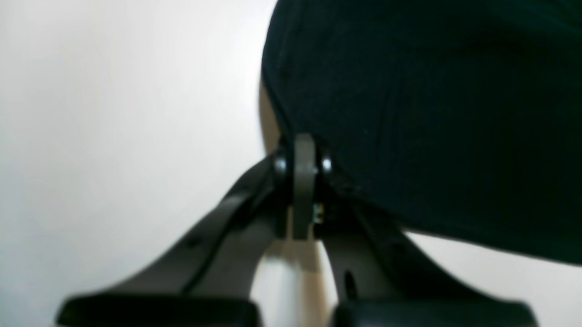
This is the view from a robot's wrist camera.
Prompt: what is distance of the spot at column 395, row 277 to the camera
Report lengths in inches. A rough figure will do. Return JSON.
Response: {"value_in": 2}

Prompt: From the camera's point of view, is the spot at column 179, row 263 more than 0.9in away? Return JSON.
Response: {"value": true}

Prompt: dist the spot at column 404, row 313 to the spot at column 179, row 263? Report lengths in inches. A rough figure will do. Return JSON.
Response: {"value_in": 2}

